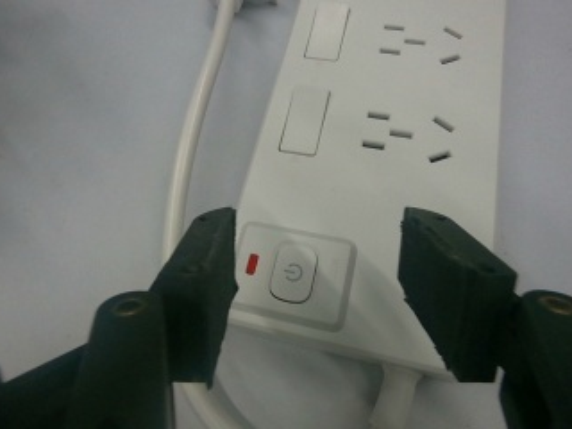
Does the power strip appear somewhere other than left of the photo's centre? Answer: yes
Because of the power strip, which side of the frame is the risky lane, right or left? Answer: right
